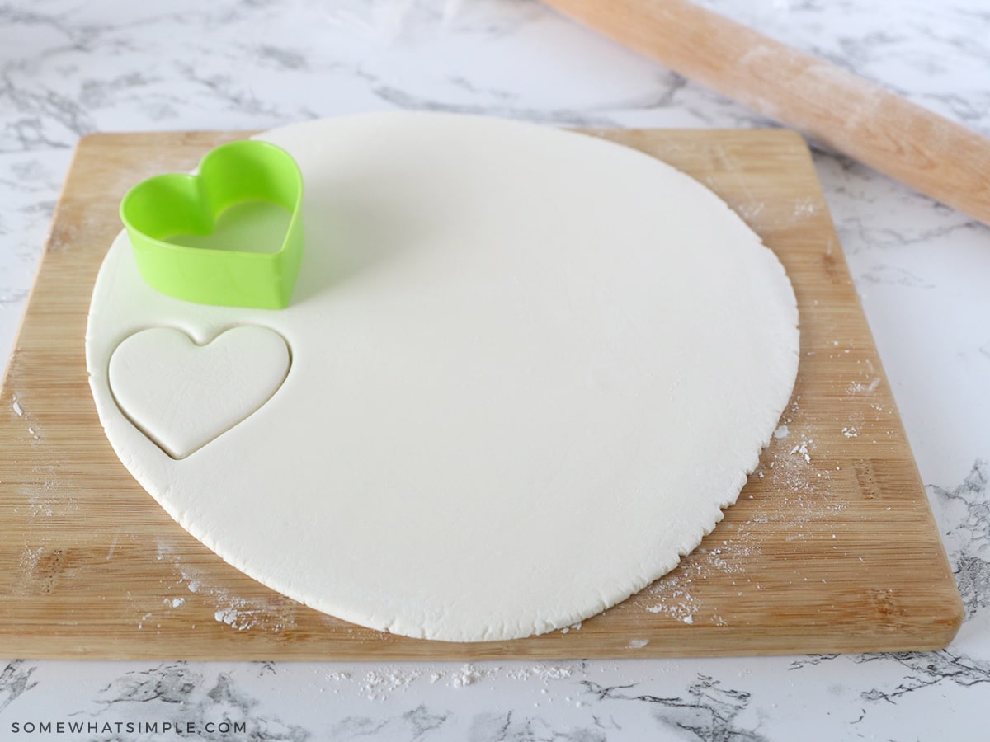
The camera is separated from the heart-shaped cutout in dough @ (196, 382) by 520 mm.
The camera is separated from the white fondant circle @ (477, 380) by 525 mm.
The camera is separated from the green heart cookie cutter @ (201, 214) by 570 mm.
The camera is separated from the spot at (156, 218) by 566 mm.
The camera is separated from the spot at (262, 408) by 514 mm.
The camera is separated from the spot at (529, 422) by 515 mm.
